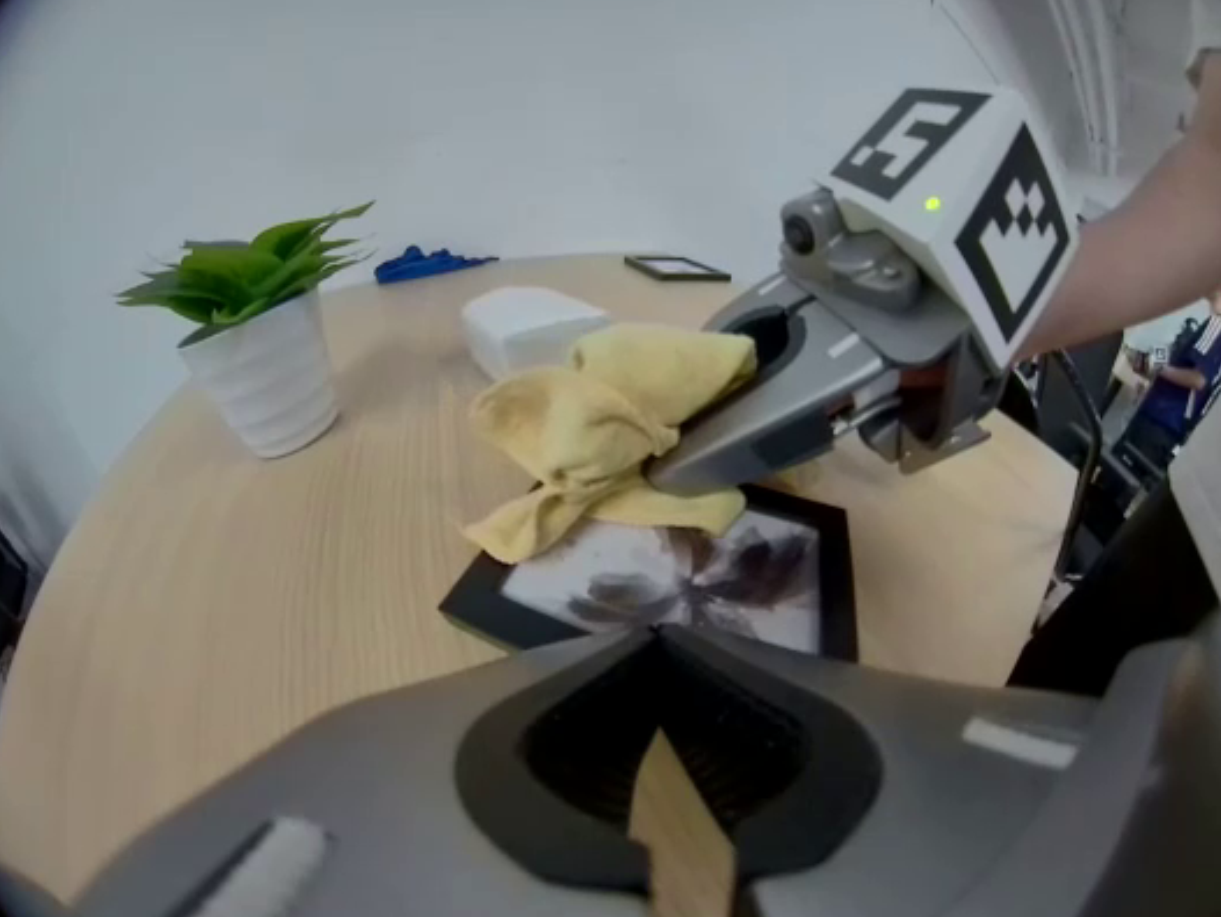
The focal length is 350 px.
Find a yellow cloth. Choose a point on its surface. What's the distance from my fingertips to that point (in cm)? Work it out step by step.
Where the fingertips would meet: at (668, 622), depth ≈ 11.0 cm
Yellow cloth: at (579, 425), depth ≈ 11.3 cm
Forward = object depth - fingertip depth = 11.3 - 11.0 = 0.3 cm
Right of the fingertips ≈ -2.9 cm
Down from the fingertips ≈ -6.5 cm
Straight-line distance = √(forward² + right² + down²) = √(0.3² + (-2.9)² + (-6.5)²) = 7.1 cm
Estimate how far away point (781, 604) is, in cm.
13.3
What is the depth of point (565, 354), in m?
0.24
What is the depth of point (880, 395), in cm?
11.8
